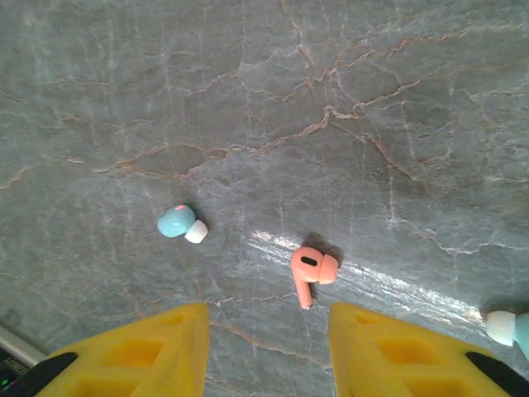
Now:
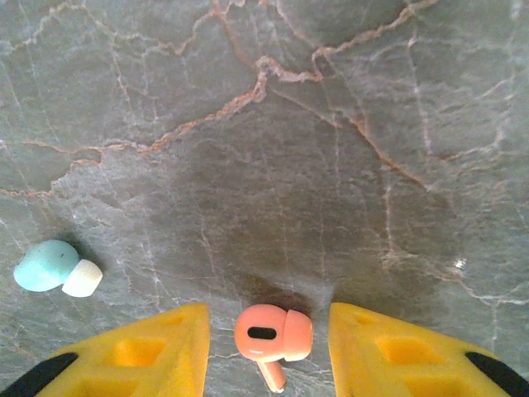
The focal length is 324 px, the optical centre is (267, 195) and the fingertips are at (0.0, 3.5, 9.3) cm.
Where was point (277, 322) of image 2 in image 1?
[318, 258]
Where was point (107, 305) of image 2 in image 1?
[204, 256]
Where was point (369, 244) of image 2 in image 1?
[380, 212]
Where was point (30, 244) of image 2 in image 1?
[162, 210]
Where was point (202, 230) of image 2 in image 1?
[280, 202]
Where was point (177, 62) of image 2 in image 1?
[282, 105]
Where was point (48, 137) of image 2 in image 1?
[196, 142]
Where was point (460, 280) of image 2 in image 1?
[433, 237]
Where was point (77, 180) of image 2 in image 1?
[207, 168]
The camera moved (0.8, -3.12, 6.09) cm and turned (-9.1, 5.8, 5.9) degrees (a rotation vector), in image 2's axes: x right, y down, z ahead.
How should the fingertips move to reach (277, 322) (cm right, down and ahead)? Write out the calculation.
In image 1: (318, 258)
Lens distortion: small
With the camera's turn undone = (318, 258) rotated by (9.1, -5.8, -5.9) degrees = (288, 202)
Shift in y = 202 - 322 = -120 px
Pixels from centre = 202 - 195 = 7 px
Depth = (focal length * move down - pixels from centre * move ahead) / shift = (324 * (-3.12) - 7 * 6.09) / (-120) = (-1010.88 - 42.63) / (-120) = -1053.51 / (-120) = 8.8 cm
Right of the camera = (x - centre x) * depth / focal length = (277 - 267) * 8.8 / 324 = 0.3 cm
Down from the camera = (y - centre y) * depth / focal length = (322 - 195) * 8.8 / 324 = 3.4 cm
From the fingertips = (right, down, depth) - fingertips = (0.3, 3.4, 8.8) - (0.0, 3.5, 9.3) = (0.3, -0.1, -0.5) cm
If I closed now, would that point be between the fingertips? yes
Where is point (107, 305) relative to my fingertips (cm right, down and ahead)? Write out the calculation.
In image 1: (204, 256)
Lens distortion: small
With the camera's turn undone = (204, 256) rotated by (9.1, -5.8, -5.9) degrees = (175, 213)
Shift in y = 213 - 305 = -92 px
Pixels from centre = 213 - 195 = 18 px
Depth = (focal length * move down - pixels from centre * move ahead) / shift = (324 * (-3.12) - 18 * 6.09) / (-92) = (-1010.88 - 109.62) / (-92) = -1120.5 / (-92) = 12.2 cm
Right of the camera = (x - centre x) * depth / focal length = (107 - 267) * 12.2 / 324 = -6.0 cm
Down from the camera = (y - centre y) * depth / focal length = (305 - 195) * 12.2 / 324 = 4.1 cm
From the fingertips = (right, down, depth) - fingertips = (-6.0, 4.1, 12.2) - (0.0, 3.5, 9.3) = (-6.0, 0.6, 2.9) cm
If I closed now, would that point be between the fingertips? no
